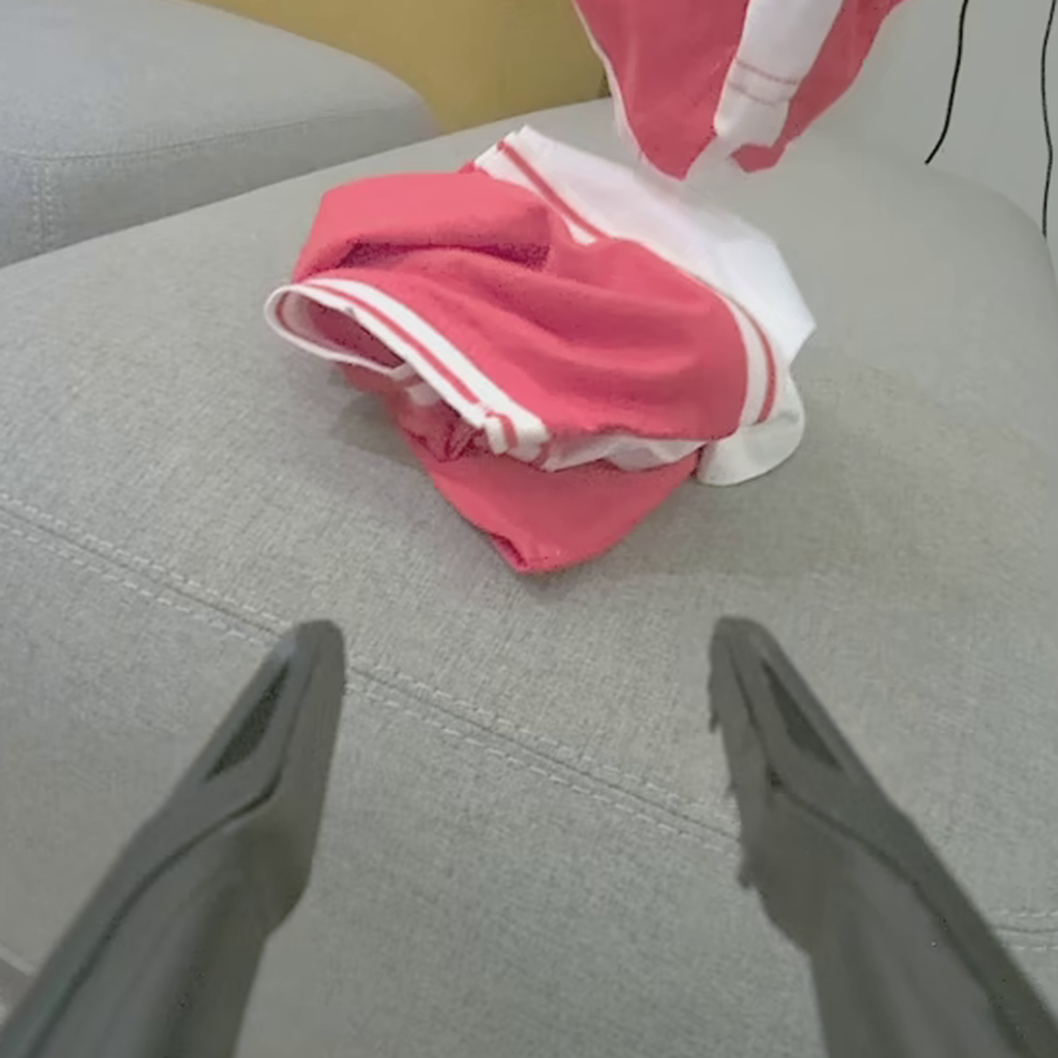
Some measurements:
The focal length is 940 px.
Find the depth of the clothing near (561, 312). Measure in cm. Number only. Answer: 29.1
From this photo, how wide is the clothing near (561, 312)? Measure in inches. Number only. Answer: 6.2
